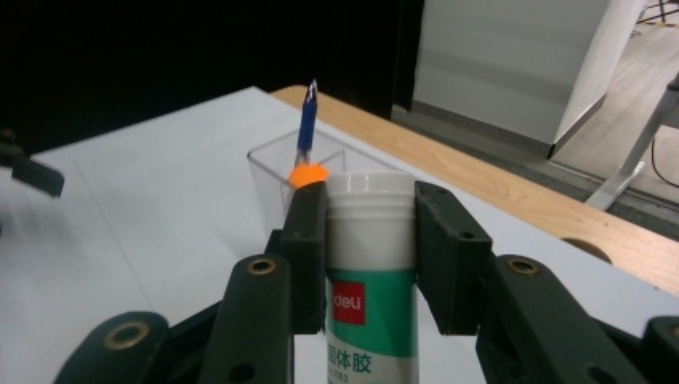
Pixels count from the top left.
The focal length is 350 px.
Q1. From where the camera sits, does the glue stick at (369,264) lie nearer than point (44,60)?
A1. Yes.

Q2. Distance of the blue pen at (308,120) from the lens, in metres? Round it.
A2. 0.27 m.

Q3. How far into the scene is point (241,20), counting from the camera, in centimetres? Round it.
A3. 113 cm.

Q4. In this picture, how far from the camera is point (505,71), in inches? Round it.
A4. 60 in.

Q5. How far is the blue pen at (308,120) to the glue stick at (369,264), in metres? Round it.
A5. 0.21 m.

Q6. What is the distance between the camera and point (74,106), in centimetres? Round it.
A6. 90 cm.

